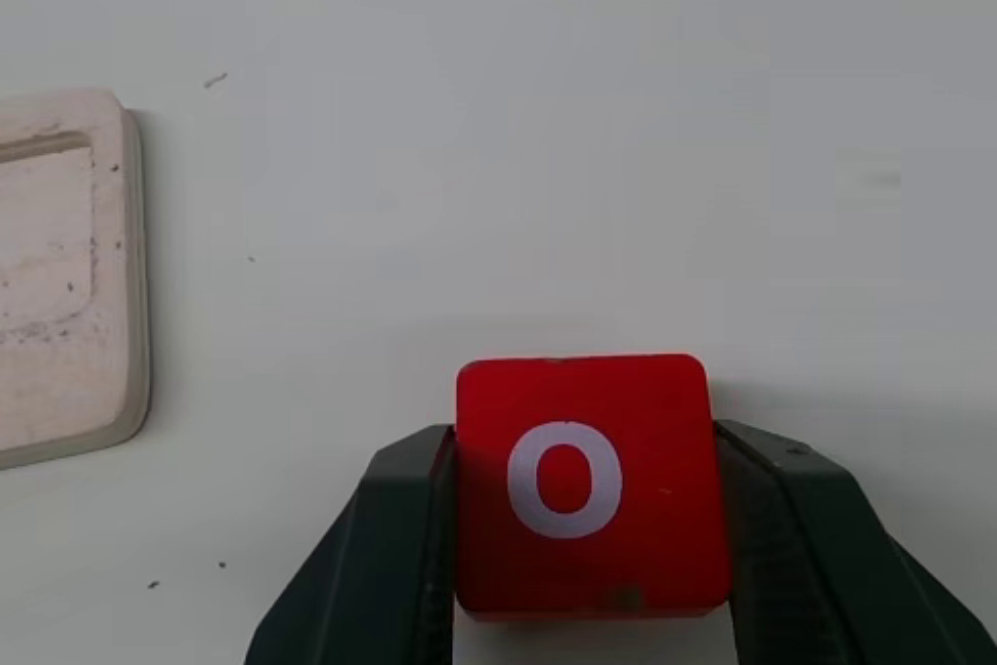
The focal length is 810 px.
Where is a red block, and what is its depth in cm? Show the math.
Position in the image: (592, 518)
Endpoints: (586, 359), (595, 617)
Span in pixels = sqrt((595 - 586)^2 + (617 - 359)^2) = 258 px
Real span: about 2.9 cm
Distance from the camera = focal length * real span / span in pixels = 810 * 2.9 / 258 = 9.1 cm
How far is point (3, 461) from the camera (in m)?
0.110
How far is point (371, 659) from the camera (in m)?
0.060
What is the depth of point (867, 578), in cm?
6.6
